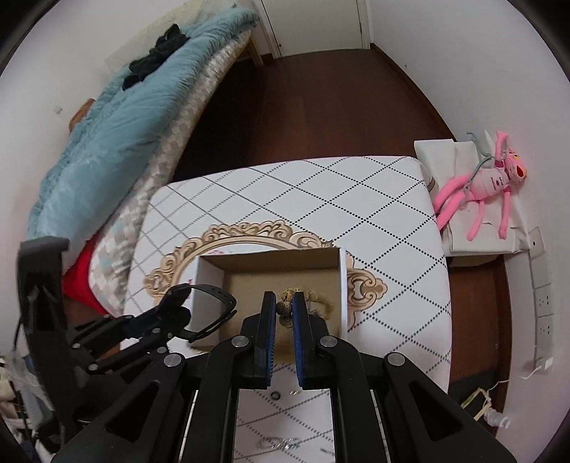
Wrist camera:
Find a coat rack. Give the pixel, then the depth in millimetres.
Coat rack not visible.
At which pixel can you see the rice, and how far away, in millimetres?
Not in the image.
Please report the distance between the lens and the box. [millimetres]
216
Seen from the camera, which is farther off, pixel [353, 307] or pixel [141, 329]?
pixel [353, 307]
